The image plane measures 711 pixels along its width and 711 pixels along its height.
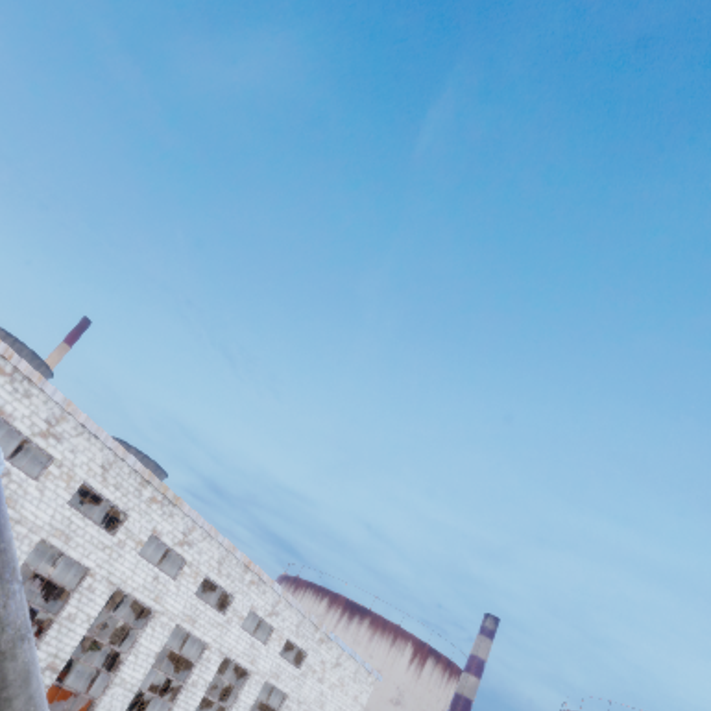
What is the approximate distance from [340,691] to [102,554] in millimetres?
24040

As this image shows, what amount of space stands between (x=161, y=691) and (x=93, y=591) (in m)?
18.8

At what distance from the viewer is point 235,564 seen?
29.7 meters

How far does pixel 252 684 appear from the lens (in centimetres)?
3178

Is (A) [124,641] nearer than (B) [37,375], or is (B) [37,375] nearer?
(B) [37,375]

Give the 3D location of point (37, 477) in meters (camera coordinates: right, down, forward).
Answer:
(-11.77, 4.56, 20.51)

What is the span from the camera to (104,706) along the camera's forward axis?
78.1ft

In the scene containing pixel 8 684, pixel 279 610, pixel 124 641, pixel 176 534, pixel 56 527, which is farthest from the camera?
pixel 124 641

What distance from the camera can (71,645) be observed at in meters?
22.2

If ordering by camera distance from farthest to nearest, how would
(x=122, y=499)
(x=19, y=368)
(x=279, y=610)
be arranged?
1. (x=279, y=610)
2. (x=122, y=499)
3. (x=19, y=368)

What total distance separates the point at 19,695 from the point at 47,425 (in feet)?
67.8

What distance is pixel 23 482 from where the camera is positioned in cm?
1997

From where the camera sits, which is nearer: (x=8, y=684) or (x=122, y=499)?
(x=8, y=684)

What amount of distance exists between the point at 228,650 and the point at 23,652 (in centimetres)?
3134

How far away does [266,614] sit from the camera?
3222 centimetres

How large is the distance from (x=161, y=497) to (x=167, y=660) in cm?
2156

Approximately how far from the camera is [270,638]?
107 feet

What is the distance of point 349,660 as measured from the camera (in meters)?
40.2

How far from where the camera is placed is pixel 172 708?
27111mm

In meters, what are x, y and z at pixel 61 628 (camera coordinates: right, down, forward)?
(-11.60, 10.81, 21.79)

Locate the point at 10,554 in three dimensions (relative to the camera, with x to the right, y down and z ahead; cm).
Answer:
(-150, 87, 238)

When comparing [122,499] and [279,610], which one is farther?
[279,610]

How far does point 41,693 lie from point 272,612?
32898mm
